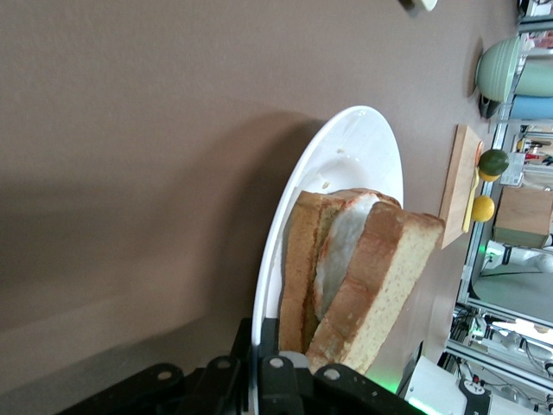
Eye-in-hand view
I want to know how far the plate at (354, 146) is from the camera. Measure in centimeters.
19.8 centimetres

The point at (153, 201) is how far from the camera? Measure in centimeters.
12.6 centimetres

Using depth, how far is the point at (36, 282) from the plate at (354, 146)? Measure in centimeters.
16.5 centimetres

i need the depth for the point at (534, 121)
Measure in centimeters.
92.5 centimetres

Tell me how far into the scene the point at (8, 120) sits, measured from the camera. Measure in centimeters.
8.7 centimetres

